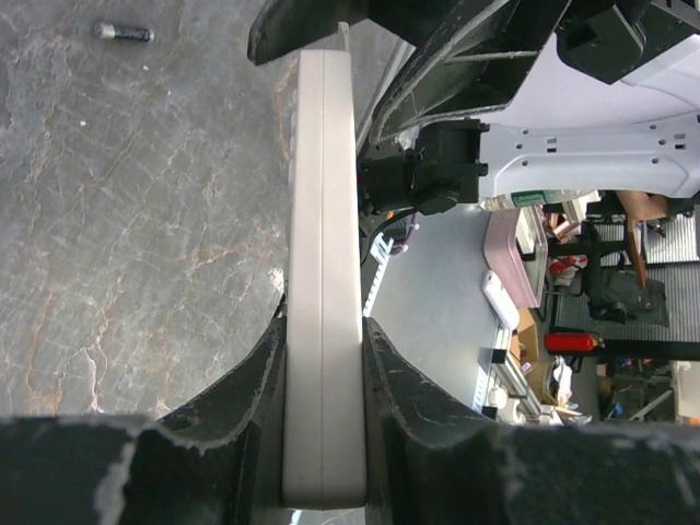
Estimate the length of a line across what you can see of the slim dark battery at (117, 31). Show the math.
Physical span: about 4.2 cm
Endpoints: (94, 30), (154, 35)
Apparent span = sqrt((154 - 94)^2 + (35 - 30)^2) = 60 px
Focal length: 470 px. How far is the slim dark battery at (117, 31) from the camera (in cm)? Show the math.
Depth = focal length * physical span / apparent span = 470 * 4.2 / 60 = 32.9 cm
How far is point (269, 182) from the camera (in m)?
0.45
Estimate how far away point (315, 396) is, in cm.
10.9
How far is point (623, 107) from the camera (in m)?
0.45
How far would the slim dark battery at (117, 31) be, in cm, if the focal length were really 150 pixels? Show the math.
Depth = focal length * physical span / apparent span = 150 * 4.2 / 60 = 10.5 cm
